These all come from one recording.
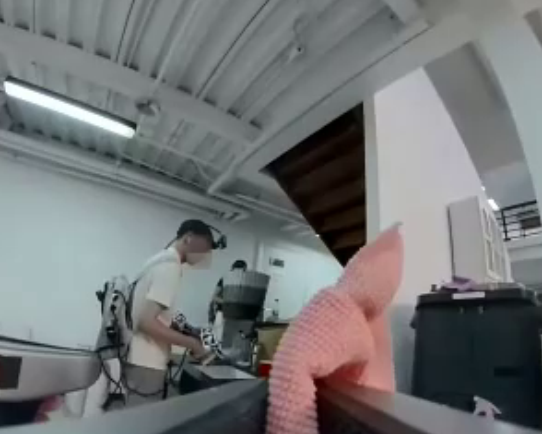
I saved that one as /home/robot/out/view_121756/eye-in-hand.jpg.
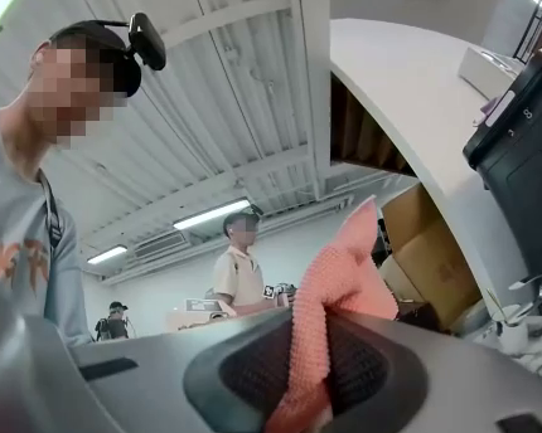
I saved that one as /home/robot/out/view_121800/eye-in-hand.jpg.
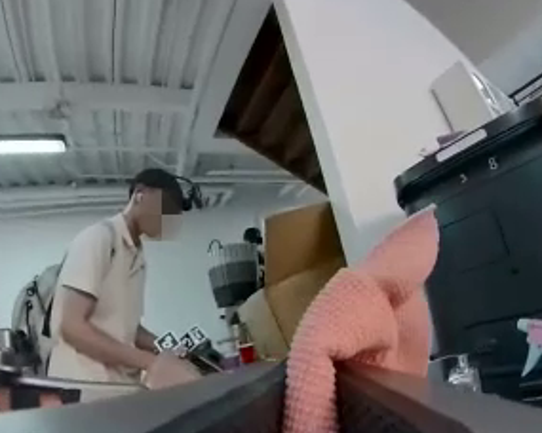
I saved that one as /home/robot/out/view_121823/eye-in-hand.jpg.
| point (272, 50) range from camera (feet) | 6 |
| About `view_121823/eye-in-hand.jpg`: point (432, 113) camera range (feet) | 5 |
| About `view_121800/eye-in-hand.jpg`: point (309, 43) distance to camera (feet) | 4 |
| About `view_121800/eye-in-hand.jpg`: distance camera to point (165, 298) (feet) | 12 |
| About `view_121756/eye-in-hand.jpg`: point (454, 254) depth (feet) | 6 |
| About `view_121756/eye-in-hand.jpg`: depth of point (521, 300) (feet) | 3 |
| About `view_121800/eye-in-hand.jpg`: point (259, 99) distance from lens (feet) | 6 |
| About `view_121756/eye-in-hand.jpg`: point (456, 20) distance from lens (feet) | 4 |
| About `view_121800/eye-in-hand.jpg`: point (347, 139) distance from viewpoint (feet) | 7 |
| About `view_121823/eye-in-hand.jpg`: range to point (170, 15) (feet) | 5 |
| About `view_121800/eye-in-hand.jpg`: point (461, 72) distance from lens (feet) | 3 |
